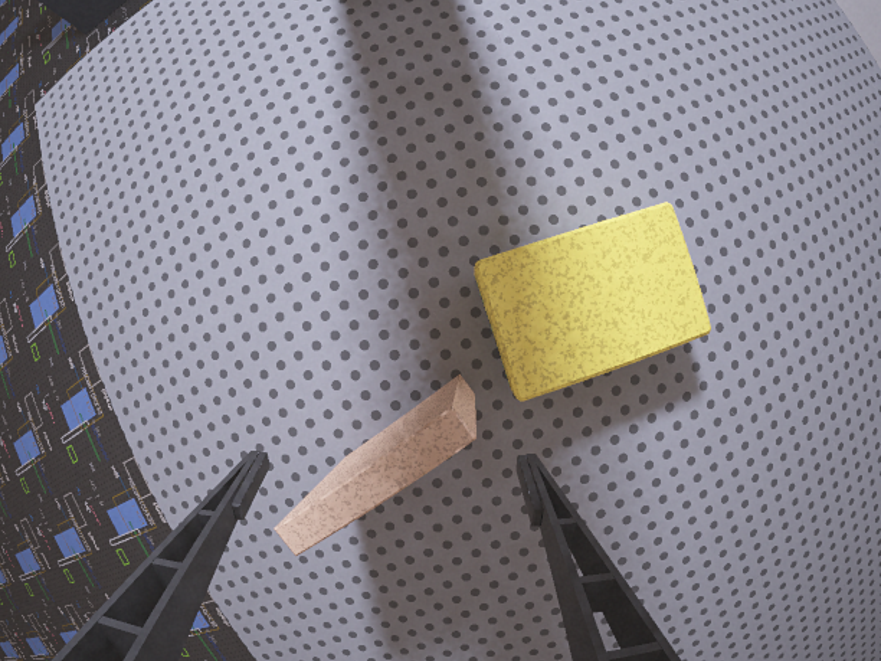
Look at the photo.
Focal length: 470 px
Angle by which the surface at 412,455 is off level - 0 deg
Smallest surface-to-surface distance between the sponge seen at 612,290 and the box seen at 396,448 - 0.02 metres
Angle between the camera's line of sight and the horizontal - 86 deg
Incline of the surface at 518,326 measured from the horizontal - 0 deg
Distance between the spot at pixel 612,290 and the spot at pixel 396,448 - 0.13 metres
